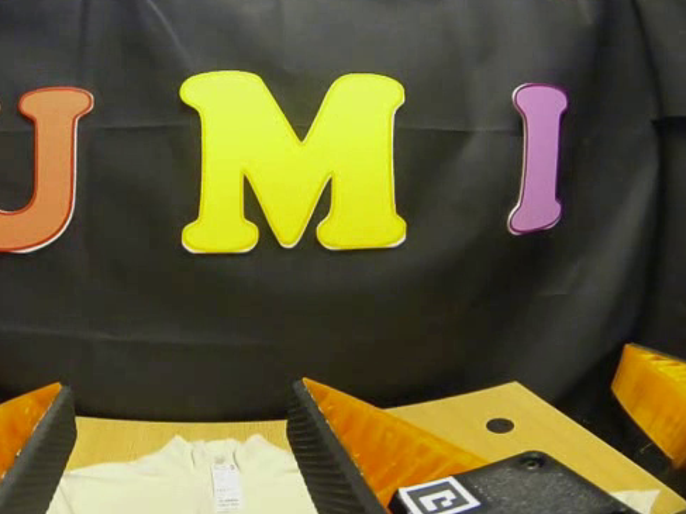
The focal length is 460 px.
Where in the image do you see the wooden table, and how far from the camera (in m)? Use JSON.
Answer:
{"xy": [533, 433], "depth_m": 0.684}

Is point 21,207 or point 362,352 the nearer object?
point 21,207

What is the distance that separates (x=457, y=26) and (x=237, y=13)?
0.390m

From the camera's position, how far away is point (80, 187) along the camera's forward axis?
22.04 inches

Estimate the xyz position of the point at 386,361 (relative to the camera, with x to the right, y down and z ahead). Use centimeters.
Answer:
(8.3, 20.0, 75.5)

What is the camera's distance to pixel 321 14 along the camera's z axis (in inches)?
24.19

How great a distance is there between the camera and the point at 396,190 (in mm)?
680

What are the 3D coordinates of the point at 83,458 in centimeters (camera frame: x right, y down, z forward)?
(-34.0, 35.0, 51.6)

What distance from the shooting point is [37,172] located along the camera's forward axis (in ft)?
1.751

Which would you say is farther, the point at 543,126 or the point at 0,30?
the point at 543,126

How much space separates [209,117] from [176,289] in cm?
28.8

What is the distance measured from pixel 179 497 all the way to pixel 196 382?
0.744 feet

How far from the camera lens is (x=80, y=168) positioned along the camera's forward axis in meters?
0.555

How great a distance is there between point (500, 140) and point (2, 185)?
82.2 centimetres

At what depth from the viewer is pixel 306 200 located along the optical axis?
64.1 centimetres

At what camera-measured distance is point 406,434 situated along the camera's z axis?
116 mm

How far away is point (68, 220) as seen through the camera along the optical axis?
561mm
